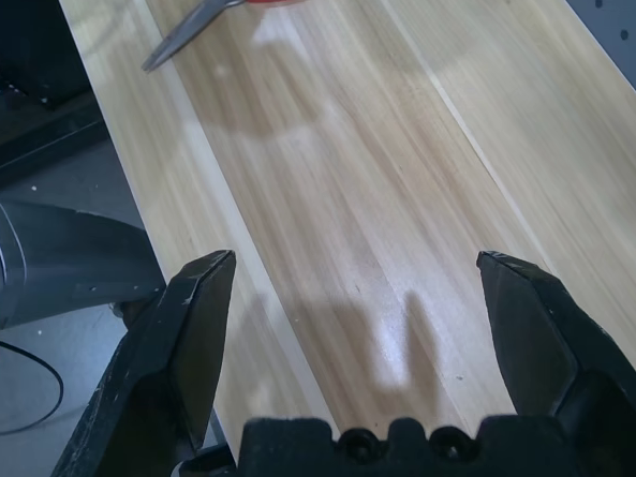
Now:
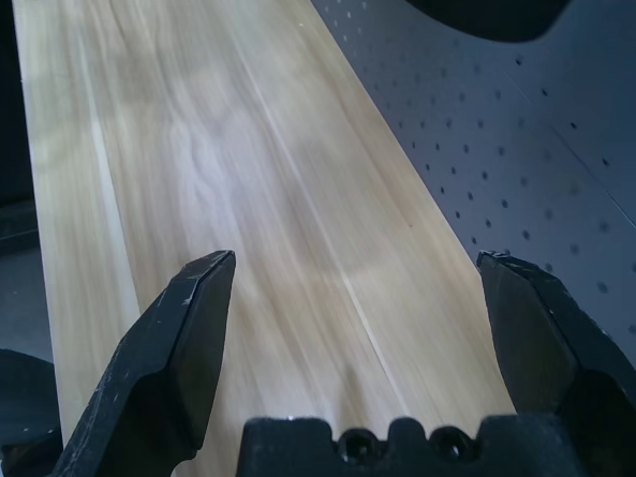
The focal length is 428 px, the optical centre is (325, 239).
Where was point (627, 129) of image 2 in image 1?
out of view
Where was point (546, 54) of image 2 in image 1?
out of view
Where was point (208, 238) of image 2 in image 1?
[271, 55]
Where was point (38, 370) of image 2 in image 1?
[132, 234]
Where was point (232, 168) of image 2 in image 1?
out of view
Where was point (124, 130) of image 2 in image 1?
out of view
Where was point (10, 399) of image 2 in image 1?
[114, 259]
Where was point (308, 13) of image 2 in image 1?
out of view
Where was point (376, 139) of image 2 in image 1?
out of view
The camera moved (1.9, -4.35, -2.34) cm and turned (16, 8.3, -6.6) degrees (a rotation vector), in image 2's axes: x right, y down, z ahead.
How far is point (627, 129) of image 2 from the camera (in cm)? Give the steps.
Same point in image 1: out of view, so can't triangulate
Depth: about 19.0 cm
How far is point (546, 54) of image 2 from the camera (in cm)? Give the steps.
Same point in image 1: out of view, so can't triangulate
Depth: about 21.6 cm
